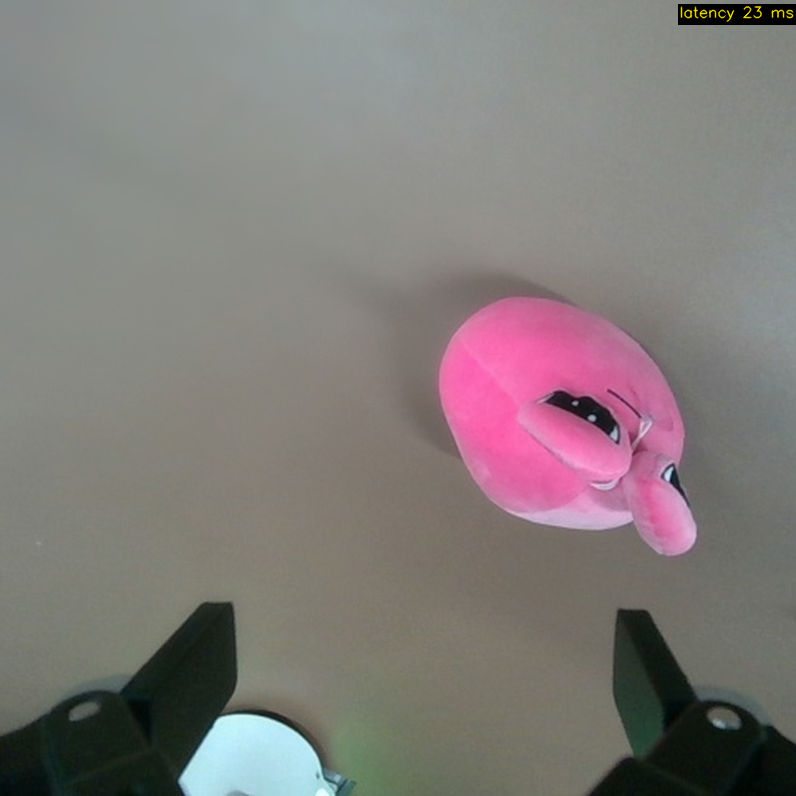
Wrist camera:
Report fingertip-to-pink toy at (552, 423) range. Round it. 20 cm
